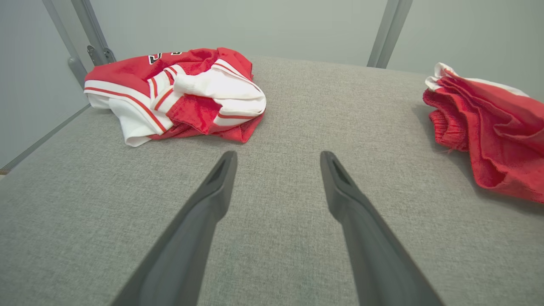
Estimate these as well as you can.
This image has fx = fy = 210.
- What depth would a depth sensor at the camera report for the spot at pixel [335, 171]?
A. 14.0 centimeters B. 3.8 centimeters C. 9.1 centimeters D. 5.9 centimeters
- C
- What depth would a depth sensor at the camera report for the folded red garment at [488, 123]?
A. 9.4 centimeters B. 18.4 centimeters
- B
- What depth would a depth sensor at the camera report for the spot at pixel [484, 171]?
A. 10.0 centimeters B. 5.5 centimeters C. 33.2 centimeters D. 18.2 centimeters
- D
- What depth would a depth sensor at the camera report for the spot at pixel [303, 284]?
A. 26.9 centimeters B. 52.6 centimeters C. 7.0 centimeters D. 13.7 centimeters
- D
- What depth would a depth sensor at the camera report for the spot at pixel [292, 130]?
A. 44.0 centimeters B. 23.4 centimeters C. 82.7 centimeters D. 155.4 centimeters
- B
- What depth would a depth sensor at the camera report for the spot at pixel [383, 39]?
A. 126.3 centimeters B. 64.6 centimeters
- B
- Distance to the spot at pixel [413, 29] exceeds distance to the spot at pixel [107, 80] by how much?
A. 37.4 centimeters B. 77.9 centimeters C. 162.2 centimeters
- A
